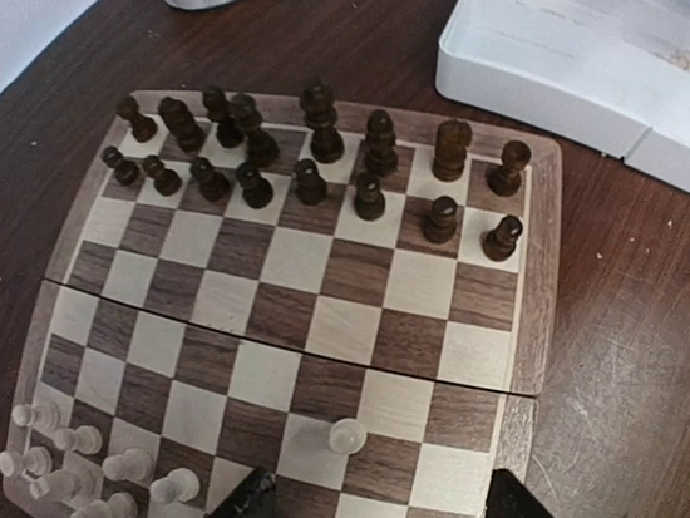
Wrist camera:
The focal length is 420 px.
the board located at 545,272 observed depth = 7 in.
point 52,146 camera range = 12 in.
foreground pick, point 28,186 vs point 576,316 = Point 576,316.
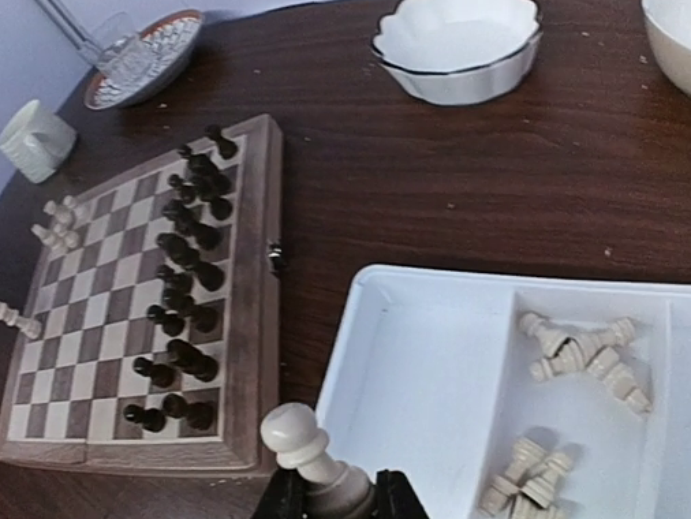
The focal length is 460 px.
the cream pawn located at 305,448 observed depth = 3 in.
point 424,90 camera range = 13 in.
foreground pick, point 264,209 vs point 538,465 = Point 538,465.
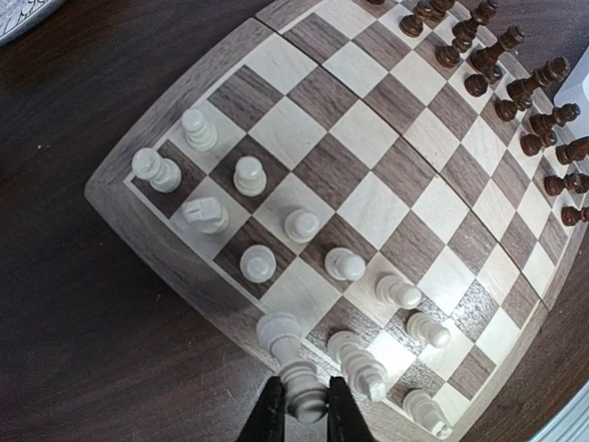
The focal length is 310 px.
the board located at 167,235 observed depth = 6 in.
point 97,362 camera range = 6 in.
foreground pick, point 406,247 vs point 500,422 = Point 406,247.
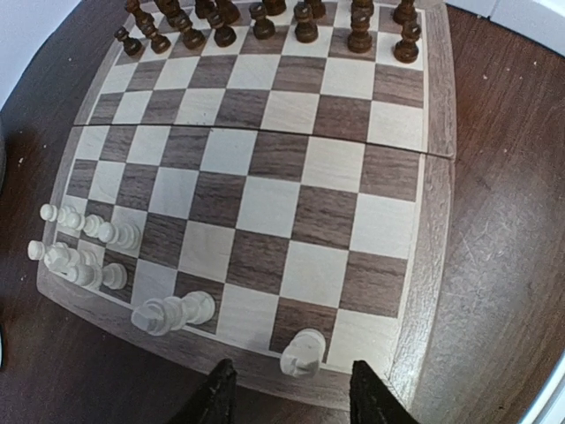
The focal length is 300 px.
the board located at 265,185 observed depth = 6 in.
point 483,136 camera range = 7 in.
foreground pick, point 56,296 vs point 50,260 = Point 50,260.
